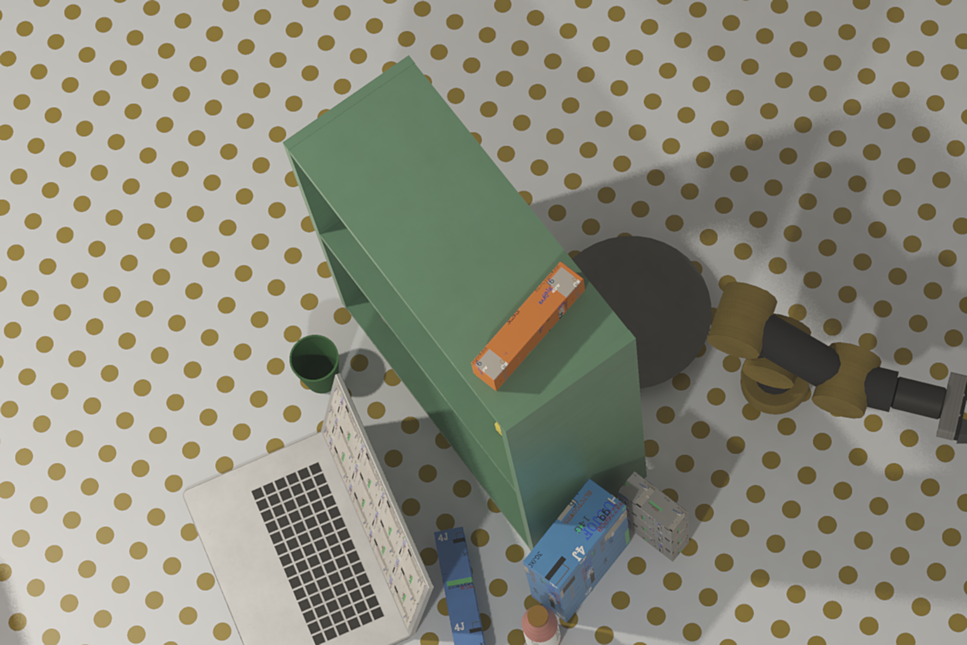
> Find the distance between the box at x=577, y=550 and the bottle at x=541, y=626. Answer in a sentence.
They're about 0.13 metres apart.
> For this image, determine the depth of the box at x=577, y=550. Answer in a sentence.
That's 3.98 metres.
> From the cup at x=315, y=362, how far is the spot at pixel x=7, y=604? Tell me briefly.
Estimated: 0.59 metres.
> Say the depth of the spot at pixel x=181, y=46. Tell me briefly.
4.53 metres or so.
